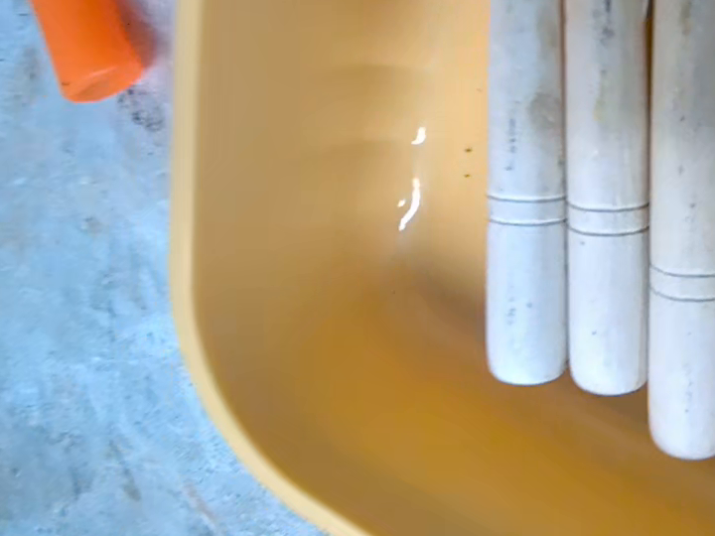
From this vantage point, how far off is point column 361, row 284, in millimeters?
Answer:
225 mm.
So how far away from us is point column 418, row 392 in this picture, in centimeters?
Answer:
21.4 cm.
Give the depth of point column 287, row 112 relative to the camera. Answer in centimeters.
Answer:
18.8 cm.
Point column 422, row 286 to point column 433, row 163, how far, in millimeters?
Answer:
39 mm.
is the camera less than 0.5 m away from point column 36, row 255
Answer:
Yep.
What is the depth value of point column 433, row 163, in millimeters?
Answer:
218 mm.
